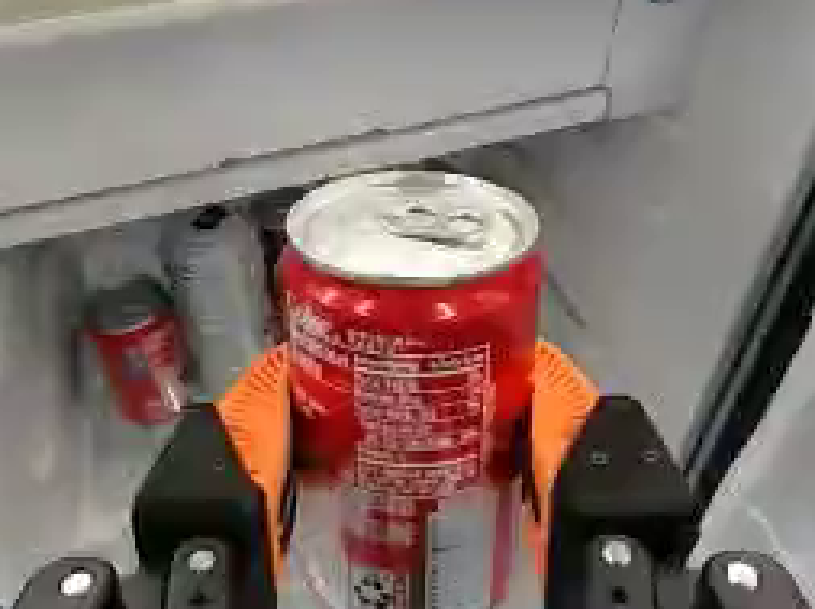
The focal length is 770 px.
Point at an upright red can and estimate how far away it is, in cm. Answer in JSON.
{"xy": [404, 285], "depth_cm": 14.4}
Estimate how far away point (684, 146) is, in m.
0.445
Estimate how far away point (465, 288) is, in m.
0.145
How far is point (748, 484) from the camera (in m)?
0.383
